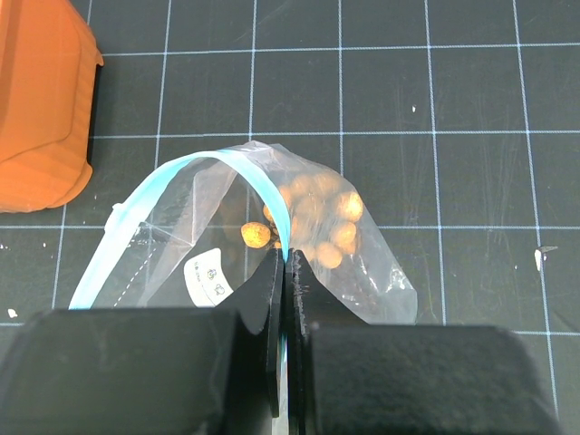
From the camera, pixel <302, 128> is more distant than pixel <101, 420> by 37.9 cm.
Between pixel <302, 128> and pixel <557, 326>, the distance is 33.9 cm.
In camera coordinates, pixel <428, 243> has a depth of 37.8 cm.
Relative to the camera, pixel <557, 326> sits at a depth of 35.8 cm.
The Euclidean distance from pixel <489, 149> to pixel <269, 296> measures 38.8 cm.
